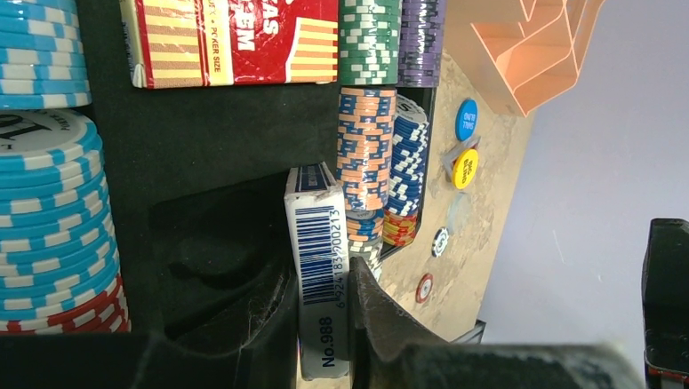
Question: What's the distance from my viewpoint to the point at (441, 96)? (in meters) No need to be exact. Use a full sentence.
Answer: The distance from the camera to the point at (441, 96) is 0.40 meters.

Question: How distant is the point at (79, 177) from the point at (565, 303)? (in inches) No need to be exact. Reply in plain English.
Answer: Straight-line distance, the point at (565, 303) to the point at (79, 177): 30 inches.

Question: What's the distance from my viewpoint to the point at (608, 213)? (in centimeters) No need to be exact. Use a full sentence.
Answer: The camera is separated from the point at (608, 213) by 64 centimeters.

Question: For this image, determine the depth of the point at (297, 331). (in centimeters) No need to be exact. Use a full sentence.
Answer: The point at (297, 331) appears at a camera distance of 8 centimeters.

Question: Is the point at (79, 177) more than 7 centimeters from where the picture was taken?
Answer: yep

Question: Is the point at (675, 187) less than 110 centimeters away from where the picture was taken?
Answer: yep

